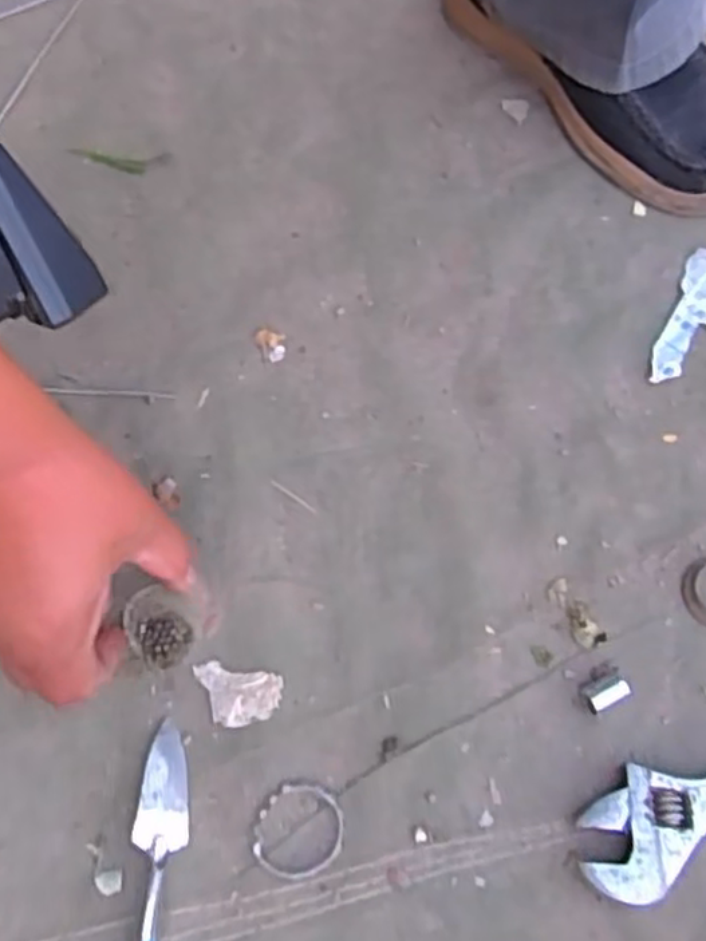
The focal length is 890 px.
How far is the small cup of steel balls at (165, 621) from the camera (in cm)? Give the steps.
Endpoints: (160, 584), (160, 669)
Actual size ≈ 4.1 cm
Apparent size = 669 - 584 = 85 px
Distance from the camera = focal length × actual size / apparent size = 890 × 4.1 / 85 = 42.9 cm
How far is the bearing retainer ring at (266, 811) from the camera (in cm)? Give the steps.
Endpoints: (297, 779), (297, 882)
Actual size ≈ 4.5 cm
Apparent size = 882 - 779 = 103 px
Distance from the camera = focal length × actual size / apparent size = 890 × 4.5 / 103 = 38.9 cm
